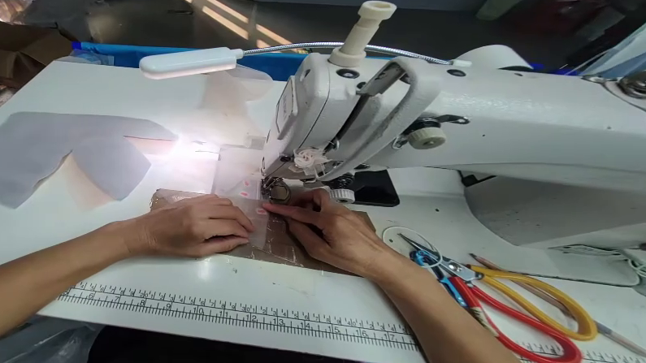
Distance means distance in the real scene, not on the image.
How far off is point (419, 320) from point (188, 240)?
21.9 cm

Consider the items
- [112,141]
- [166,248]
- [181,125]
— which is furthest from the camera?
[181,125]

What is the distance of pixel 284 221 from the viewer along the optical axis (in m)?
0.327

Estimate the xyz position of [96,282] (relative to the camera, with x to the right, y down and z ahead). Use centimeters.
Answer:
(-21.3, 14.1, 19.8)

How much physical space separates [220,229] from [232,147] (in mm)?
191

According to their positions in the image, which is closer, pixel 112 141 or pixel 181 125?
pixel 112 141

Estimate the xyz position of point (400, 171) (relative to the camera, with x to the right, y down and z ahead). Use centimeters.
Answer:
(10.0, -2.0, 44.8)

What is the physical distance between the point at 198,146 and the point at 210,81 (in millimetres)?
200

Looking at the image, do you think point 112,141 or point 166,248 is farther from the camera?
point 112,141

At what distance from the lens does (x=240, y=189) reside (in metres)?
0.328

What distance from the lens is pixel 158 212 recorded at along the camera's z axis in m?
0.223

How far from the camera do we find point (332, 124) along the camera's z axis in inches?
6.82

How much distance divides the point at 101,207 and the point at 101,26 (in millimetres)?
3872

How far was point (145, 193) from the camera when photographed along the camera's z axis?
0.270 meters

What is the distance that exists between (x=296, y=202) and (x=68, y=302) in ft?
0.930

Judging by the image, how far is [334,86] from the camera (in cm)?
15.9

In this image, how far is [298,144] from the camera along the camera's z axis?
186mm

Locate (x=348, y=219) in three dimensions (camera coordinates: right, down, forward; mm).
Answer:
(22, 51, 302)

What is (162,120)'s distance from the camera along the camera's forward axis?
1.134 feet

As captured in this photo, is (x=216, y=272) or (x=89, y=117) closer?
(x=216, y=272)

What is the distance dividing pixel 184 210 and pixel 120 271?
11.4 cm

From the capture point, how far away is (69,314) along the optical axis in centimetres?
17.3

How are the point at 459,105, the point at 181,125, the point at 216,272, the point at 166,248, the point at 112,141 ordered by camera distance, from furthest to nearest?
the point at 181,125, the point at 112,141, the point at 216,272, the point at 166,248, the point at 459,105
